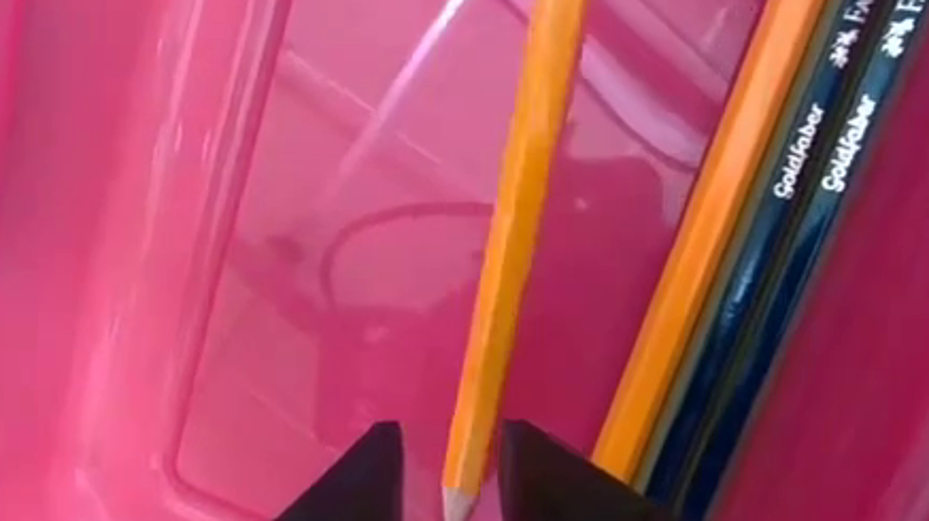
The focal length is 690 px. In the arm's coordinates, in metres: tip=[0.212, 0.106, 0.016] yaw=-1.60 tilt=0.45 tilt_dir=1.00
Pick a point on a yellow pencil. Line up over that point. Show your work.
Yellow pencil: at (490, 322)
Going straight down, the gripper lands at: (449, 444)
Offset right in the picture ≈ 0.007 m
Offset up in the picture ≈ 0.020 m
Picture right, in the arm's axes = (cos(yaw), sin(yaw)) = (cos(-1.60), sin(-1.60)) = (-0.029, -1.000)
Picture up, in the arm's axes = (-sin(yaw), cos(yaw)) = (1.000, -0.029)
Move = offset right · picture right + offset up · picture up = 0.007 · (-0.029, -1.000) + 0.020 · (1.000, -0.029) = (0.020, -0.008) m
New position = tip + move = (0.212, 0.106) + (0.020, -0.008) = (0.232, 0.098) m
Length of the move = √(0.020² + (-0.008)²) = 0.022 m
Lined up before moving (within 0.02 m)? 0.022 ≥ 0.02, so no
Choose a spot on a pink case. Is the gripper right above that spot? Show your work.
Pink case: at (234, 162)
Going straight down, the gripper lands at: (449, 444)
Offset right in the picture ≈ -0.056 m
Offset up in the picture ≈ 0.047 m
Picture right, in the arm's axes = (cos(yaw), sin(yaw)) = (cos(-1.60), sin(-1.60)) = (-0.029, -1.000)
Picture up, in the arm's axes = (-sin(yaw), cos(yaw)) = (1.000, -0.029)
Move = offset right · picture right + offset up · picture up = -0.056 · (-0.029, -1.000) + 0.047 · (1.000, -0.029) = (0.049, 0.055) m
New position = tip + move = (0.212, 0.106) + (0.049, 0.055) = (0.261, 0.161) m
Length of the move = √(0.049² + 0.055²) = 0.074 m
Lined up (within 0.02 m)? 0.074 ≥ 0.02, so no
